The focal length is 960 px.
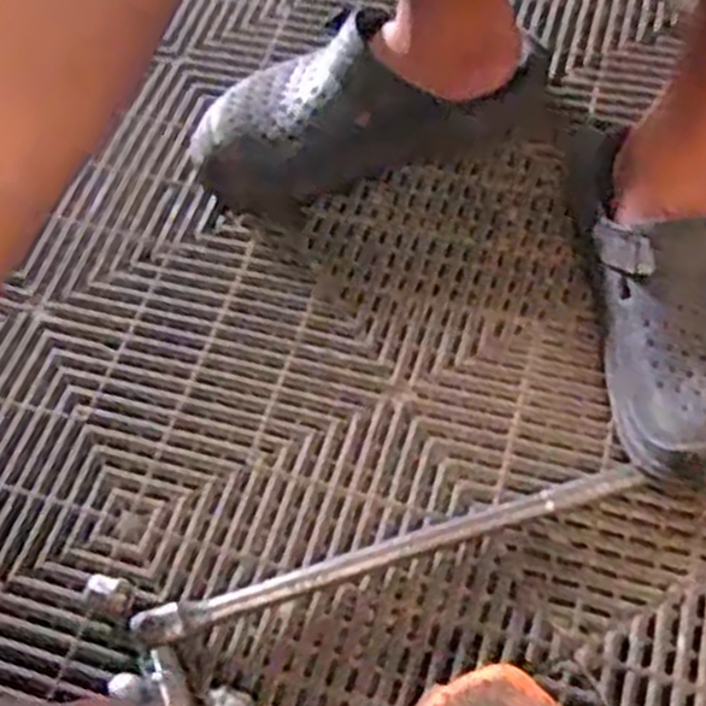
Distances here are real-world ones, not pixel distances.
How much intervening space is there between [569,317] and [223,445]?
0.857 ft

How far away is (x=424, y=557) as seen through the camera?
592 millimetres

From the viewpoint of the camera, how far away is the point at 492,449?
634 mm

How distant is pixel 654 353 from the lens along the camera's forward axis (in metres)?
0.594

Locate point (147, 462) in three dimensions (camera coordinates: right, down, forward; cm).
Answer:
(-13.8, 7.3, 63.6)

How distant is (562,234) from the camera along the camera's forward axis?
73.0cm

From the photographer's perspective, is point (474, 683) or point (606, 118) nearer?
point (474, 683)

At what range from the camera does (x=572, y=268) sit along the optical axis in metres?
0.712

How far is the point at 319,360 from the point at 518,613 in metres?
0.219

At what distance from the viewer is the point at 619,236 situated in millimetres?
617

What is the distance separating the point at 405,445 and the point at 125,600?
0.205 metres

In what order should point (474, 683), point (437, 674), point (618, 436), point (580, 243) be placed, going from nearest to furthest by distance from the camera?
1. point (474, 683)
2. point (437, 674)
3. point (618, 436)
4. point (580, 243)

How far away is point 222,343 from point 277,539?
0.514ft

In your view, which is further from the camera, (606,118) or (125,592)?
(606,118)

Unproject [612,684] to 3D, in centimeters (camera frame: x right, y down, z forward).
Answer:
(14.7, 18.9, 54.8)

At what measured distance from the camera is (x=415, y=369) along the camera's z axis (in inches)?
26.50

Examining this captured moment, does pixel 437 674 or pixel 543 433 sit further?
pixel 543 433

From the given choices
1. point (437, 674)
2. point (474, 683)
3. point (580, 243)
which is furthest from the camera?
point (580, 243)

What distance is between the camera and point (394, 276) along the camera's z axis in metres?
0.716

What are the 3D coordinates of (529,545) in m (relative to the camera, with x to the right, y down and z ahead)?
(0.110, 0.120, 0.600)

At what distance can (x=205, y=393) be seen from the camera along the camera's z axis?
663 mm

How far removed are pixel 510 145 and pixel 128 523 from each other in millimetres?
423

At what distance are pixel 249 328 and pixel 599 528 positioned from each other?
277mm
